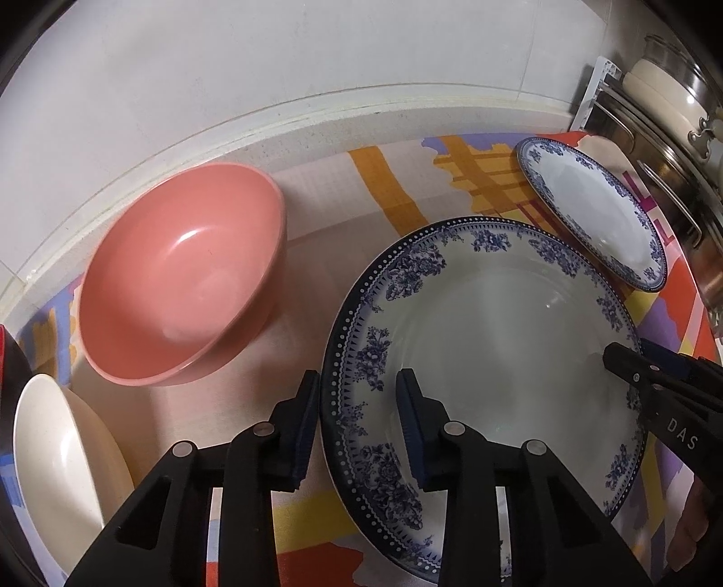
I want to know how far the spot at x=299, y=117 is from the camera. Use inches. Answer in a sentence.

The spot at x=299, y=117 sits about 7.8 inches away.

camera to the spot at x=532, y=414 distance pls
Use inches. Answer in a sentence.

The spot at x=532, y=414 sits about 4.7 inches away.

Please give distance of the spot at x=455, y=300 from the spot at x=331, y=224. Use inches. Tell me briefly.

Approximately 4.0 inches.

